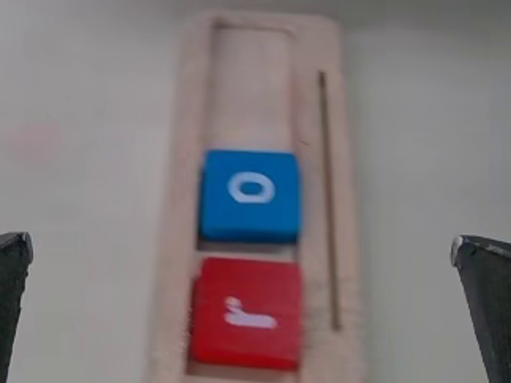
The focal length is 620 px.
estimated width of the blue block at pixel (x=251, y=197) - 30 millimeters
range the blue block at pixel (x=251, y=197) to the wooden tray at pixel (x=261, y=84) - 53 millimeters
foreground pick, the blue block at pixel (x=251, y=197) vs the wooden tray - the blue block
